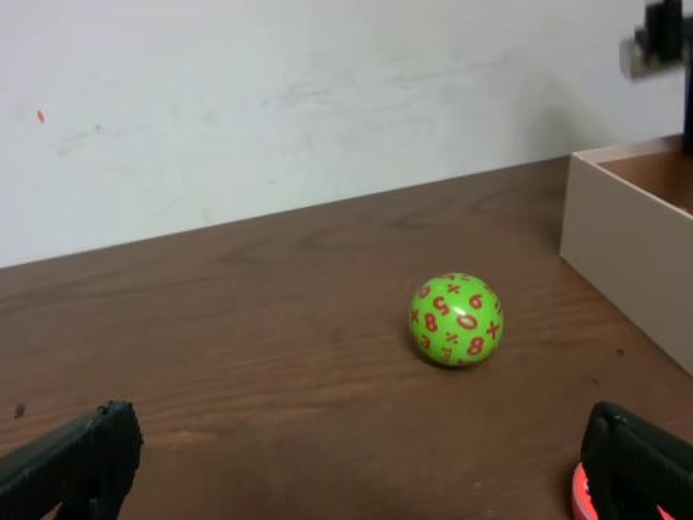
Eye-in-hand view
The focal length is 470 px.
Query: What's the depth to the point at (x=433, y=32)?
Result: about 54.4cm
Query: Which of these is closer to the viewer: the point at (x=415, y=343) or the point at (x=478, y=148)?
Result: the point at (x=415, y=343)
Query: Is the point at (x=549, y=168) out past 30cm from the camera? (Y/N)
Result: Y
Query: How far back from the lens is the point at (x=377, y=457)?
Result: about 28.6cm
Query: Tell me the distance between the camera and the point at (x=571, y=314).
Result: about 37.6cm
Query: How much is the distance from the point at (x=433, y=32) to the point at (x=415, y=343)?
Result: about 38.9cm
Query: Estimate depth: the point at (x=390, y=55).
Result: about 54.8cm
